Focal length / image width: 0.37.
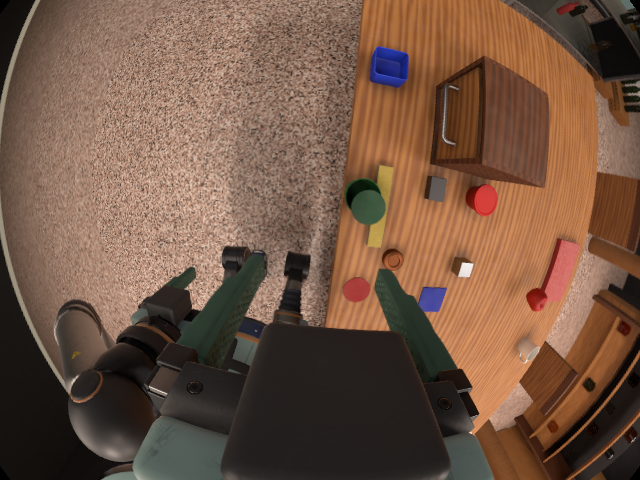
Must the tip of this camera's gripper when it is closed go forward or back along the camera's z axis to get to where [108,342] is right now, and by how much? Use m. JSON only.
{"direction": "forward", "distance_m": 0.107}

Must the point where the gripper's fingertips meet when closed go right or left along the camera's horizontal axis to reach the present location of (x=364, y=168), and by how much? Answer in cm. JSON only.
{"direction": "right", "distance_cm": 10.6}

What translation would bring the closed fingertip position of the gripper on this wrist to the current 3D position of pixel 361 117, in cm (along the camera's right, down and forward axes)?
(9.8, -31.6, 33.9)

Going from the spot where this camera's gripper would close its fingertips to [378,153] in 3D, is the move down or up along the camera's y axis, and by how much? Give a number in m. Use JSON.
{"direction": "up", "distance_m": 0.232}

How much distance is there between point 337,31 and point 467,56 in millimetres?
997

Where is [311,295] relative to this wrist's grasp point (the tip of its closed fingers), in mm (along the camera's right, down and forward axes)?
(-56, 340, 1349)

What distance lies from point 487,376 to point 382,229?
37.32 inches

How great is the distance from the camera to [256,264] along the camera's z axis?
148 millimetres

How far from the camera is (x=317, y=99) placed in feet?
3.842

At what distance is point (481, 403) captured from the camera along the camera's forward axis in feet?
2.814

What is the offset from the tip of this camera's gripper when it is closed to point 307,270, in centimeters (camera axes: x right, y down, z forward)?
(-5.3, 10.3, 80.9)

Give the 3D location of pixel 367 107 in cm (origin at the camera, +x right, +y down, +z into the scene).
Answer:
(11.4, -31.8, 49.8)

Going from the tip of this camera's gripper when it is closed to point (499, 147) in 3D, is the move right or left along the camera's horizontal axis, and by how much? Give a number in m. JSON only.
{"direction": "right", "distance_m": 0.320}

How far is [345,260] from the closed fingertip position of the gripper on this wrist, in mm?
448

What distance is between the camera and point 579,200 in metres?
0.540

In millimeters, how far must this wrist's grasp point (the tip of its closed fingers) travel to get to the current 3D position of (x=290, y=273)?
814

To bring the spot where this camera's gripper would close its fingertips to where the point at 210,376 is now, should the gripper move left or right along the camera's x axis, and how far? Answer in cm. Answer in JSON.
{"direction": "left", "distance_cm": 3.0}

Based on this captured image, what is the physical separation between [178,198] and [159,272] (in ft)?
2.006

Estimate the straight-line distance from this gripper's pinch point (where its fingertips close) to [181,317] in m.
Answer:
0.133

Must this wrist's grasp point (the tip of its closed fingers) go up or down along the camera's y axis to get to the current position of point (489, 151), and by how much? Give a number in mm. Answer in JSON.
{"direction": "up", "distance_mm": 178}
